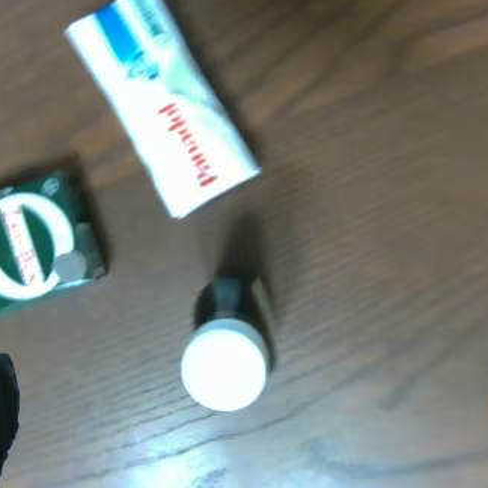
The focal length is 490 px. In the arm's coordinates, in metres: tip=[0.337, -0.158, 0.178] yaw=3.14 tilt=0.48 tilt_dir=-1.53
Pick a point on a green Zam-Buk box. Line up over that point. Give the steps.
Green Zam-Buk box: at (26, 229)
Where the gripper would land: (267, 294)
Offset right in the image ≈ -0.129 m
Offset up in the image ≈ 0.037 m
Image right, in the arm's axes = (cos(yaw), sin(yaw)) = (cos(3.14), sin(3.14)) = (-1.000, 0.002)
Image up, in the arm's axes = (-sin(yaw), cos(yaw)) = (-0.002, -1.000)
Move = offset right · image right + offset up · image up = -0.129 · (-1.000, 0.002) + 0.037 · (-0.002, -1.000) = (0.129, -0.037) m
Goal = tip + move = (0.337, -0.158) + (0.129, -0.037) = (0.466, -0.195) m
Distance to move = √(0.129² + (-0.037)²) = 0.134 m
Lined up before the move (within 0.02 m)? 0.134 ≥ 0.02, so no
